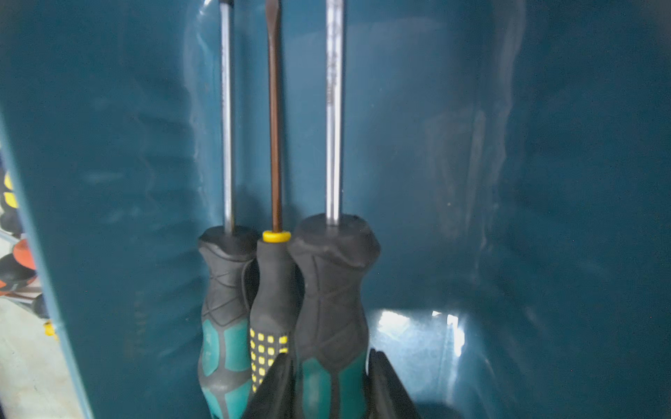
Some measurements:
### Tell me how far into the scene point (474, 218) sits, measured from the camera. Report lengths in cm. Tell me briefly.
Roughly 9.3 centimeters.

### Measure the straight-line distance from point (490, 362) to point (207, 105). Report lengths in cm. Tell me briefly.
About 16.5 centimeters.

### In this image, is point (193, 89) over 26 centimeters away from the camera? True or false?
False

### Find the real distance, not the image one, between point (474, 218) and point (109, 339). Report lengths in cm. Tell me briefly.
About 15.5 centimeters.

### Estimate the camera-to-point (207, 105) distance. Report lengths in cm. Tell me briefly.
That's 11.6 centimeters.

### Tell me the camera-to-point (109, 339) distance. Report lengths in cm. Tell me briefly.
It's roughly 9.6 centimeters from the lens.

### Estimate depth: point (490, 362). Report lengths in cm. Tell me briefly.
The depth is 9.3 centimeters.

